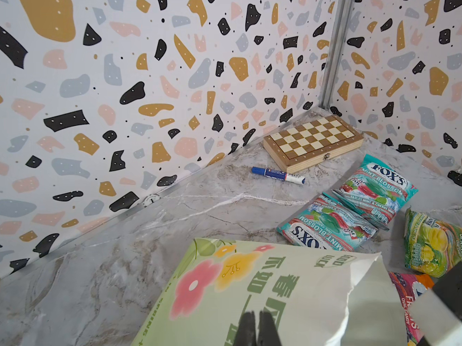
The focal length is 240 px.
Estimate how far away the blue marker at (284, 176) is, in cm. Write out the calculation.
True size ≈ 12.9 cm
Edges: (251, 168), (304, 181)
Size in pixels = √((304 − 251)² + (181 − 168)²) = 55 px
Distance from the camera = focal length × true size / size in pixels = 240 × 12.9 / 55 = 56.3 cm
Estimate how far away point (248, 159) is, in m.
0.61
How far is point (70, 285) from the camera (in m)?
0.41
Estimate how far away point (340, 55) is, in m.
0.70
